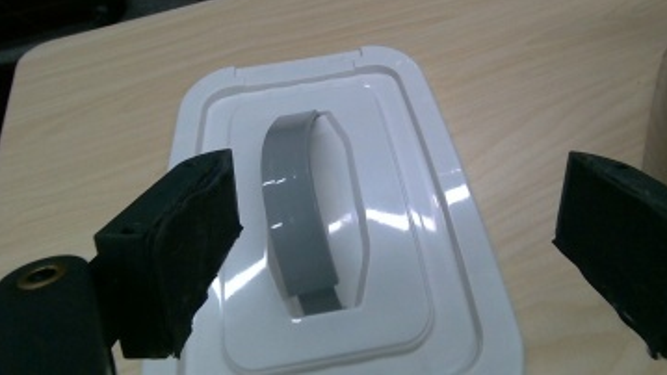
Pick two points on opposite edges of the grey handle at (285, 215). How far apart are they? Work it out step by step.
Actual span ~ 2.4 cm
Edges: (267, 218), (318, 212)
Apparent span = sqrt((318 - 267)**2 + (218 - 212)**2) = 51 px
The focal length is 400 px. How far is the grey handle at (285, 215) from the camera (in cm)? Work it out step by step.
Distance from the camera = focal length * actual span / apparent span = 400 * 2.4 / 51 = 18.8 cm
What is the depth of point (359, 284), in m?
0.20
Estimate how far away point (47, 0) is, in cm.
134.9
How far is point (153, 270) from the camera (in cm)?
6.3
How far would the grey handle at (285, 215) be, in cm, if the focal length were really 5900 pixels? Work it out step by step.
Distance from the camera = focal length * actual span / apparent span = 5900 * 2.4 / 51 = 277.6 cm
